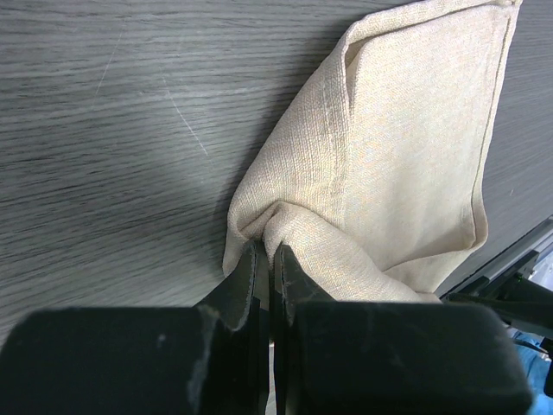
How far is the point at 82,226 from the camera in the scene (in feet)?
0.363

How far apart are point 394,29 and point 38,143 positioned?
152 mm

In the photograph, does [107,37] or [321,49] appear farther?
[321,49]

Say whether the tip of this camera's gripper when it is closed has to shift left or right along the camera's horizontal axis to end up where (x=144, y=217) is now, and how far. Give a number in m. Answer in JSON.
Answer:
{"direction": "left", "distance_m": 0.045}

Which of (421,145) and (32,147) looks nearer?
(32,147)

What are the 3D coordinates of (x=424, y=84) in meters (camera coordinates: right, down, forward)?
(0.081, -0.069, 0.185)

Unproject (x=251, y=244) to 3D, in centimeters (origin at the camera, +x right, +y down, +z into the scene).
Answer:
(-1.0, 1.4, 13.7)

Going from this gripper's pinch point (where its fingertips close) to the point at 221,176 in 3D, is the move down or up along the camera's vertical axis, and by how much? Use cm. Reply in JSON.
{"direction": "up", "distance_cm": 3.1}

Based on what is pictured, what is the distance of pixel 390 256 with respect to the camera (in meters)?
0.250

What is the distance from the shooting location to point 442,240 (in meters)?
0.296

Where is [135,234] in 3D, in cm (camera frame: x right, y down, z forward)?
(-5.2, 0.9, 12.3)

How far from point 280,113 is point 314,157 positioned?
0.078ft

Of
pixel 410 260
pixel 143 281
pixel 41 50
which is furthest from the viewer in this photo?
pixel 410 260

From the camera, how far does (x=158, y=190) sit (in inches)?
4.80

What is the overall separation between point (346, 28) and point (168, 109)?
0.085 meters

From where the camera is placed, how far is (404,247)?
25.9 centimetres

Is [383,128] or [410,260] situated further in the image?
[410,260]

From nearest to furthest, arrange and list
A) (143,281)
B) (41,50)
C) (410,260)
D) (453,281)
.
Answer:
(41,50) → (143,281) → (410,260) → (453,281)

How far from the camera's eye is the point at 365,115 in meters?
0.165

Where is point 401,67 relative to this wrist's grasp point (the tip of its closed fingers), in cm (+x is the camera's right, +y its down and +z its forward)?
(6.5, -8.8, 1.8)

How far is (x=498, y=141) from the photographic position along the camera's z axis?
283 mm

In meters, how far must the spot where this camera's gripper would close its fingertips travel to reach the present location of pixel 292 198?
0.026

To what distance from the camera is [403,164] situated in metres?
0.207

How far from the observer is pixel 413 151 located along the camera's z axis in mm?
208

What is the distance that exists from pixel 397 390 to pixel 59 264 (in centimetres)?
11.6

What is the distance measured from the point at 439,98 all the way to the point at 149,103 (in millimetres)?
169

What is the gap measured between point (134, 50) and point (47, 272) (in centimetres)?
7.6
